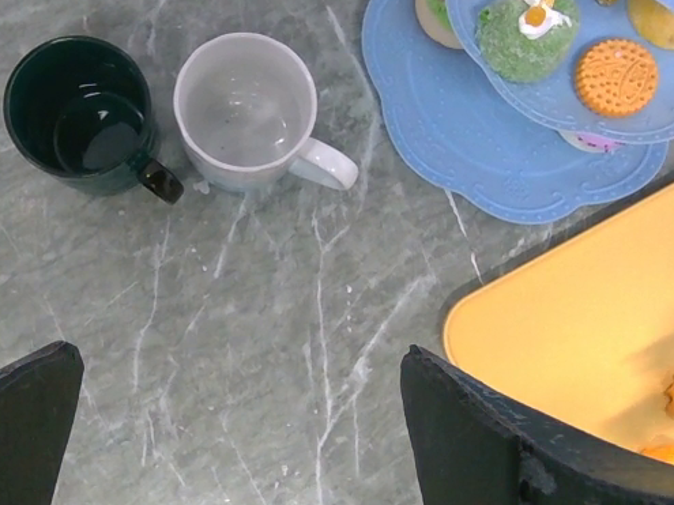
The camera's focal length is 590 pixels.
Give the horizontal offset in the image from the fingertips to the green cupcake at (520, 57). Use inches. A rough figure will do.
right by 6 in
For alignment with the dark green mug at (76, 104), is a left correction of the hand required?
yes
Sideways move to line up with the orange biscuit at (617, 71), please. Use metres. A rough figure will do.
right by 0.22 m
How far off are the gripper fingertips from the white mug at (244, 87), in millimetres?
roughly 306 mm
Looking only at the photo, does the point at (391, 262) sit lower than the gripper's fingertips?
no
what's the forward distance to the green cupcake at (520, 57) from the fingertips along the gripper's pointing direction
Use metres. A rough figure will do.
roughly 0.24 m
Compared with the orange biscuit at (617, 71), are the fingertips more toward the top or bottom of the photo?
bottom
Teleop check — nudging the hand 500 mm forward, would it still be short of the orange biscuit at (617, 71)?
no
